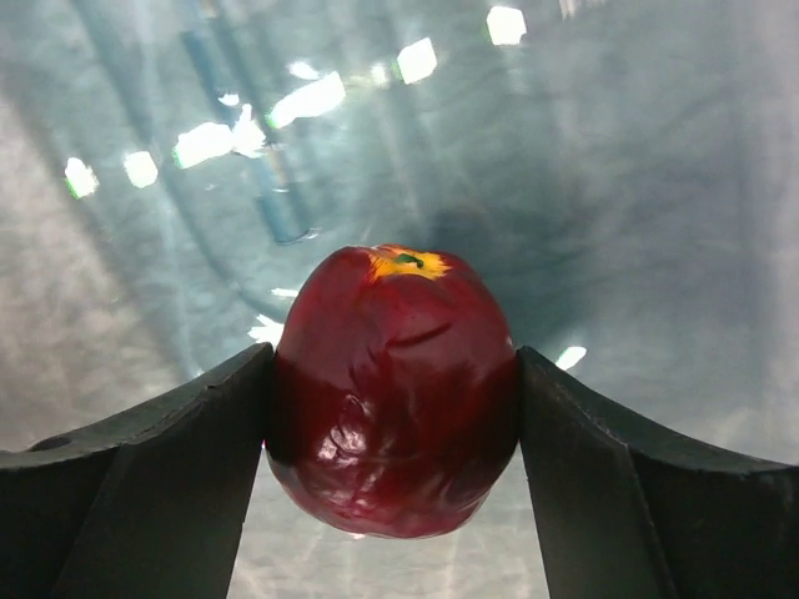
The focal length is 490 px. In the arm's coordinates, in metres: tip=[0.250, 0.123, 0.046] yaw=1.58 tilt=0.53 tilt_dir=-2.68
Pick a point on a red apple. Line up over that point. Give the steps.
Red apple: pixel (392, 423)
Spot straight below the gripper: (391, 357)
Error right in the picture: about 0.011 m
Error up in the picture: about 0.005 m (measured parallel to the ground, though from here the point appears below the landing spot)
Picture right, in the arm's axes = (cos(yaw), sin(yaw)) = (cos(1.58), sin(1.58)) = (-0.009, 1.000)
Picture up, in the arm's axes = (-sin(yaw), cos(yaw)) = (-1.000, -0.009)
Move = error right * picture right + error up * picture up = 0.011 * (-0.009, 1.000) + 0.005 * (-1.000, -0.009) = (-0.005, 0.011) m
Target = tip + move = (0.250, 0.123) + (-0.005, 0.011) = (0.245, 0.134) m
Length of the move = sqrt((-0.005)^2 + 0.011^2) = 0.012 m
Lined up to begin with (within 0.02 m)? 0.012 < 0.02, so yes
